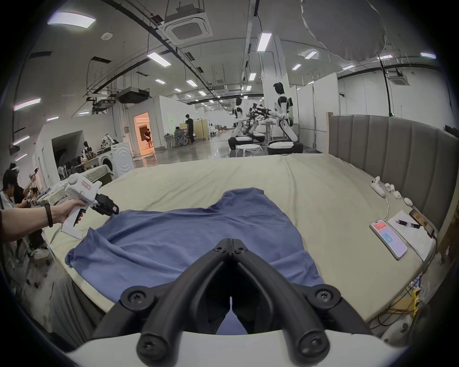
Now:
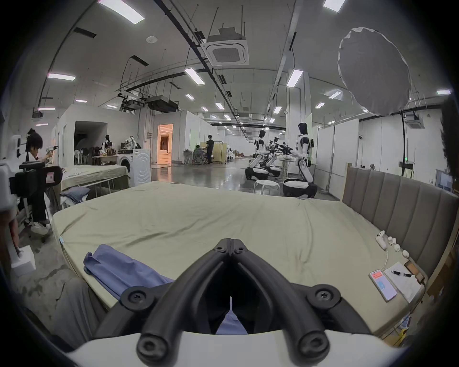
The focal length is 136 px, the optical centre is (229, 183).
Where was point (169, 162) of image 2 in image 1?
[152, 151]
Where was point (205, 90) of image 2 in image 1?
[174, 71]
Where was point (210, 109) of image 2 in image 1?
[183, 88]
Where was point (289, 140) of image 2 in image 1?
[268, 104]
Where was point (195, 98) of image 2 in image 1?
[165, 81]
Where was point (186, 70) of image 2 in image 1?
[149, 55]
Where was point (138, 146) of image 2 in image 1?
[116, 142]
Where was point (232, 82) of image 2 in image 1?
[200, 57]
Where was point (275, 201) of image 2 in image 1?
[254, 160]
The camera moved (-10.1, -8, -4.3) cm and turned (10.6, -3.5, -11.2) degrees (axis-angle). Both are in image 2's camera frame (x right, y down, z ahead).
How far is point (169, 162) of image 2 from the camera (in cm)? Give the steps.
Match in image 1: (152, 151)
Lens distortion: too large to triangulate
Depth ≈ 757.8 cm
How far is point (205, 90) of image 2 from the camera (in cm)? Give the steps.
Match in image 1: (174, 71)
Lens distortion: too large to triangulate
Depth ≈ 721.2 cm
